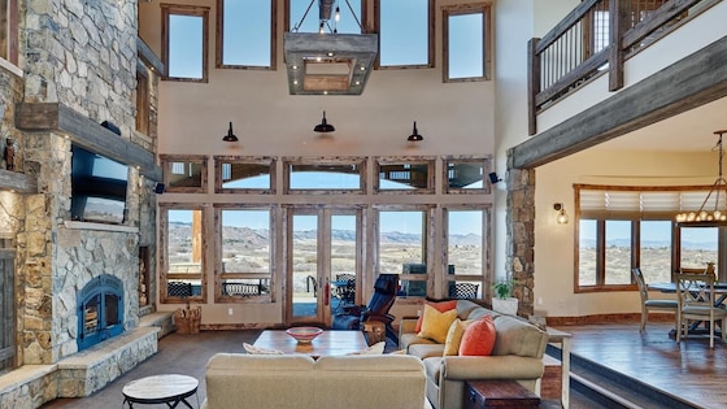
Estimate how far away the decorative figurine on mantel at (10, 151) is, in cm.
405.5
